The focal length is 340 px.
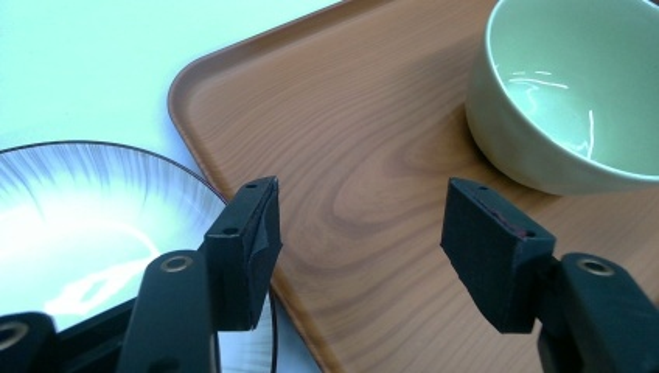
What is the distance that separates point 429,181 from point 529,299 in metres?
0.13

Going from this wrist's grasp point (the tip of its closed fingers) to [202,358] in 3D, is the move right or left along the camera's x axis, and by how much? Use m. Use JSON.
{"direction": "left", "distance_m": 0.028}

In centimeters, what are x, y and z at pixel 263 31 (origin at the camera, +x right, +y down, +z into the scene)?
(-4.2, -9.9, 21.4)

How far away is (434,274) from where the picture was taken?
178mm

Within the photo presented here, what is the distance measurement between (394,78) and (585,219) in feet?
0.48

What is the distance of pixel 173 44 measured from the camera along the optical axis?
0.22 meters

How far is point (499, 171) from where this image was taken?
207mm

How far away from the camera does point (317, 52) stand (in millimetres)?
227

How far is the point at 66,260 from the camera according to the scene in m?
0.16

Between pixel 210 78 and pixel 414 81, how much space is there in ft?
0.43

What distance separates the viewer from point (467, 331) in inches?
6.66

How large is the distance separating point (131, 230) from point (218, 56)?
0.11m

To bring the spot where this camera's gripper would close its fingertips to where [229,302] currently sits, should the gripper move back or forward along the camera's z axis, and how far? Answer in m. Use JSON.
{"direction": "back", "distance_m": 0.037}

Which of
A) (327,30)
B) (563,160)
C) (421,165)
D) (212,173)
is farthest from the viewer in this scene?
(327,30)

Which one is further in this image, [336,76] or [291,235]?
[336,76]

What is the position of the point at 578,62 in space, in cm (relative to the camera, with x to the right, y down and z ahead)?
(15.6, -7.8, 21.0)

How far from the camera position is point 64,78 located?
19.9 cm

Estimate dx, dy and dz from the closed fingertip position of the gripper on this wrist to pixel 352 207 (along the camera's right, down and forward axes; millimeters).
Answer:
(3, 4, 73)

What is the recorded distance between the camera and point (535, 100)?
22.1cm

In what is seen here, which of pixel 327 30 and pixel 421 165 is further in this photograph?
pixel 327 30

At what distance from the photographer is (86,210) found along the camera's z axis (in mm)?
164

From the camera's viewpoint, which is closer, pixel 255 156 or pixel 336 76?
pixel 255 156

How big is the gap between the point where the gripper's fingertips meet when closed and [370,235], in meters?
0.07

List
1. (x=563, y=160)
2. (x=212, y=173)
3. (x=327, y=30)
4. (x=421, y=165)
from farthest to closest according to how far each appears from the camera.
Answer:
1. (x=327, y=30)
2. (x=421, y=165)
3. (x=212, y=173)
4. (x=563, y=160)

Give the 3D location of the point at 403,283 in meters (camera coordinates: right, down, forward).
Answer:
(0.038, 0.050, 0.175)

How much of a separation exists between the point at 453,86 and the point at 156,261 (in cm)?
21.6

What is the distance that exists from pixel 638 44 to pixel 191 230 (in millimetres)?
261
